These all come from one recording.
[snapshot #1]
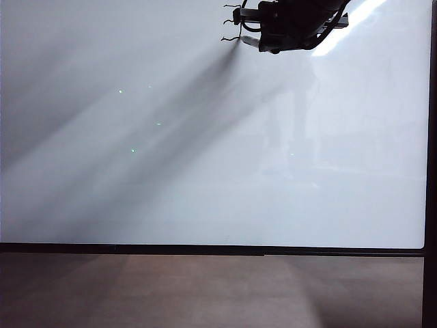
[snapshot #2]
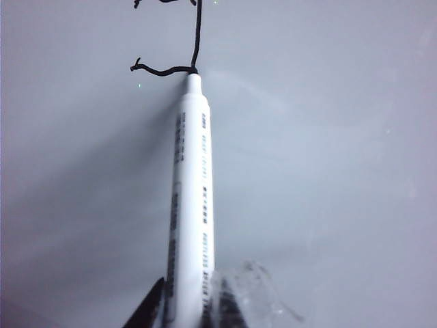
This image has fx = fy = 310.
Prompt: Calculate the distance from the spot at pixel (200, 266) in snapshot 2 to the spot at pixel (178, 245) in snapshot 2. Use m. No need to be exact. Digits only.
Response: 0.01

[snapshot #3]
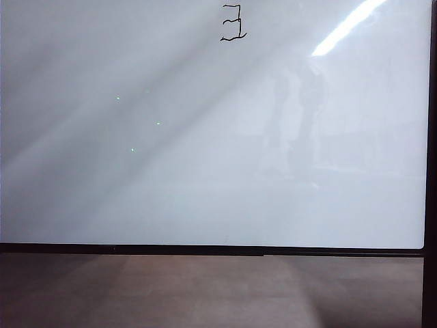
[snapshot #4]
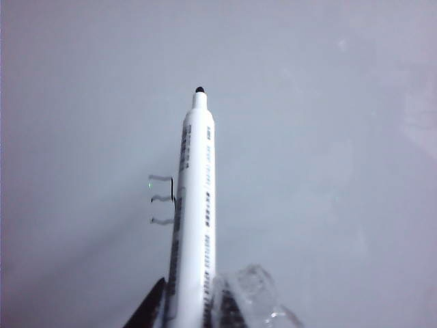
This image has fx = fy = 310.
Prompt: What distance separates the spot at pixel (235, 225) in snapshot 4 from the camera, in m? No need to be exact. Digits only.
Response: 0.36

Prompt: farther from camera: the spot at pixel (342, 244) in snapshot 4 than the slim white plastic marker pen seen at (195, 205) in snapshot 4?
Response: yes

